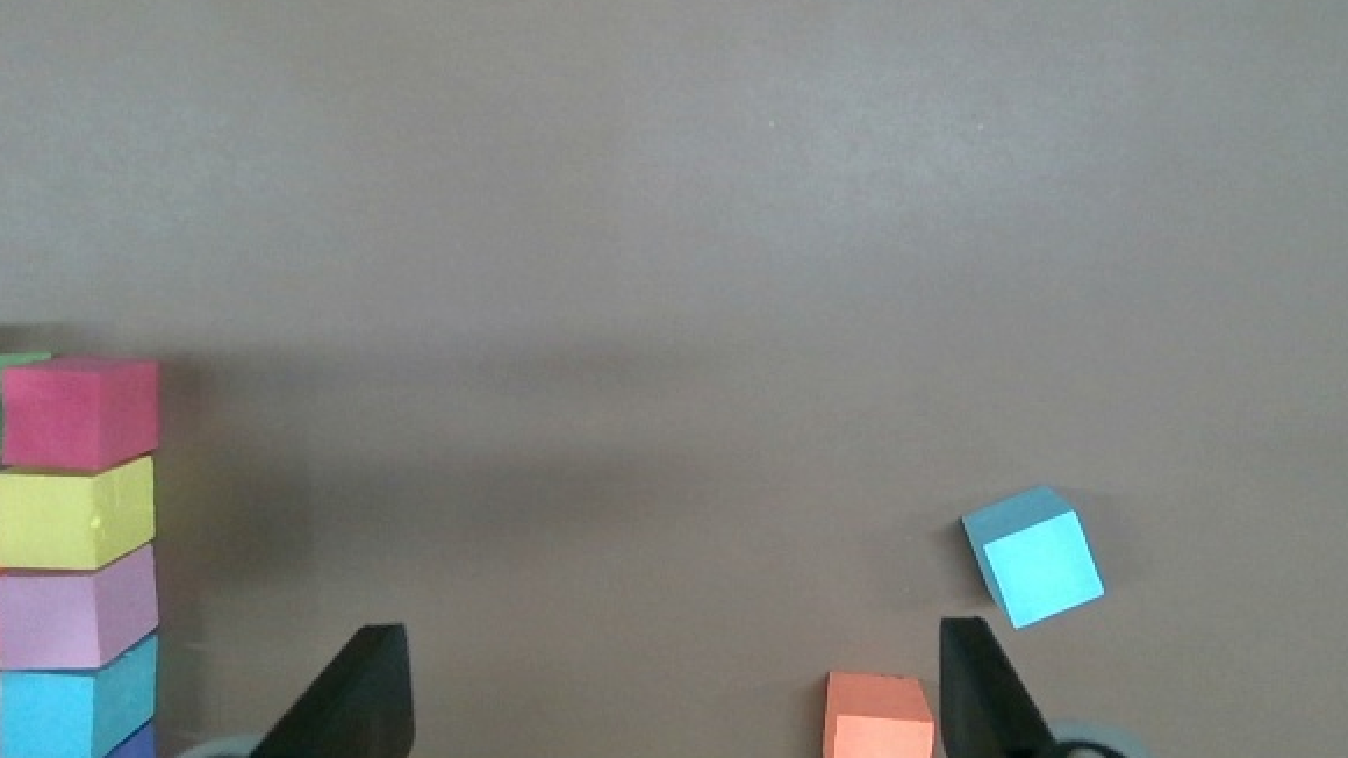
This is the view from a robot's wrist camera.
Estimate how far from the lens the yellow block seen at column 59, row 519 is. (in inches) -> 21.6 inches.
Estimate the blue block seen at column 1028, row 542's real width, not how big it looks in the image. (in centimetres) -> Looks like 6.6 centimetres.
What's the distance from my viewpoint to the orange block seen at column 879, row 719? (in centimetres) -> Estimated at 57.1 centimetres.
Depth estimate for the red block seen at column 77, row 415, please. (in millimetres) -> 543 millimetres, roughly.
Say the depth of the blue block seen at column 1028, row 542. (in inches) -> About 22.0 inches.
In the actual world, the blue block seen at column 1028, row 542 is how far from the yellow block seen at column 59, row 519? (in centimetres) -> Looks like 59.9 centimetres.
